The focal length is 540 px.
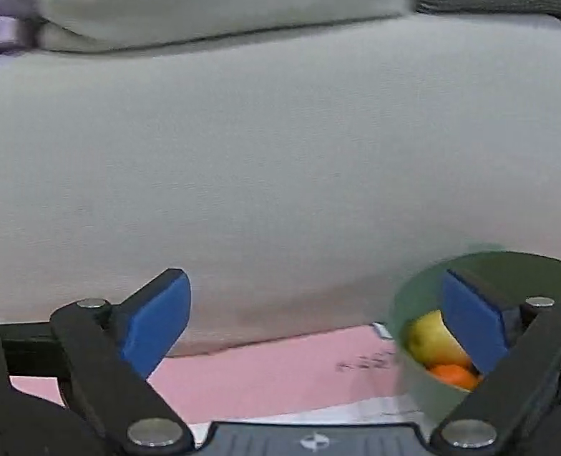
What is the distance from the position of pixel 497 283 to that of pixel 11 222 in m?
0.444

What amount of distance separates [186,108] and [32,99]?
0.151 metres

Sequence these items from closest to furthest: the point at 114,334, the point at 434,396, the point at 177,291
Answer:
1. the point at 114,334
2. the point at 177,291
3. the point at 434,396

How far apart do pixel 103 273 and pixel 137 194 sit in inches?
3.18

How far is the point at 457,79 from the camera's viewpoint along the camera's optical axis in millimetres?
484

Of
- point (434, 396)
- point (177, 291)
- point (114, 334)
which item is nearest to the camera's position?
point (114, 334)

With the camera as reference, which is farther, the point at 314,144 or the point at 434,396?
the point at 314,144

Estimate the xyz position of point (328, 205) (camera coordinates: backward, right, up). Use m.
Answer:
(-0.481, 0.043, 0.020)

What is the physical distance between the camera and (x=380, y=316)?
510 mm

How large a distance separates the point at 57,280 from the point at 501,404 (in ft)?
1.551

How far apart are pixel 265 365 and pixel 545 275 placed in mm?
251

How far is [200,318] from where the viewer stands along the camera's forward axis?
49.5cm

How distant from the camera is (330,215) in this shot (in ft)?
1.585

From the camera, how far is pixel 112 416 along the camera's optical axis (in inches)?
2.74

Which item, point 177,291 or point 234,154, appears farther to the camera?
point 234,154

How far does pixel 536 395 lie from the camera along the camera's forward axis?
0.070m

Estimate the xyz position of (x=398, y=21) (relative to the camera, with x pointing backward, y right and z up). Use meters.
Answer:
(-0.505, 0.119, 0.207)

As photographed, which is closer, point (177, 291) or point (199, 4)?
point (177, 291)

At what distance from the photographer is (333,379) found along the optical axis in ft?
1.394

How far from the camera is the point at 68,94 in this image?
0.459 metres

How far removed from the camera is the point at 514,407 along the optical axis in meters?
0.068

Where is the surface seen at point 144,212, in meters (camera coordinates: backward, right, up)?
(-0.469, -0.121, 0.012)

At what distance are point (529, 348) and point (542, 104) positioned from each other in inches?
19.31
